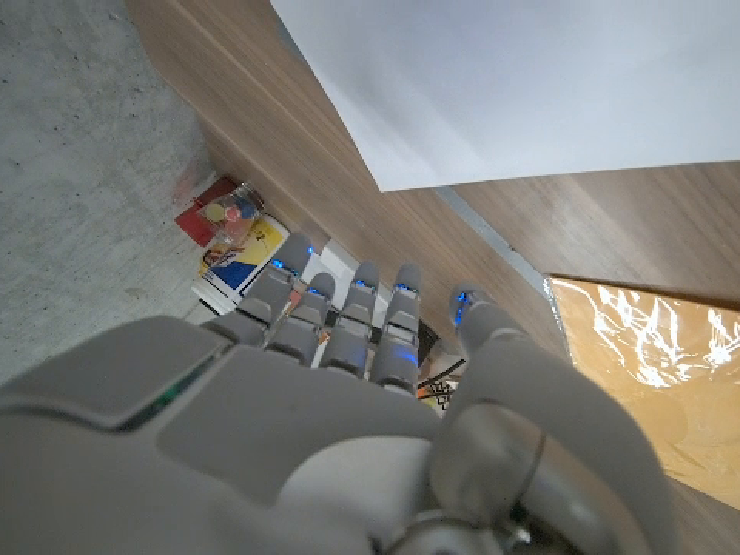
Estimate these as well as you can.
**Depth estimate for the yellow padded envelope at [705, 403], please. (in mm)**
227 mm

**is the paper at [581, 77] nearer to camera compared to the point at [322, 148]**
yes

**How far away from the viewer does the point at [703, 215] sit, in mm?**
153 mm

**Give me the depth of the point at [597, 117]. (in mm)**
157 mm

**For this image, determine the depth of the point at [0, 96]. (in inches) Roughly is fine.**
15 in

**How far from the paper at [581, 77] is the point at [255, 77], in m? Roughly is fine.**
0.29 m

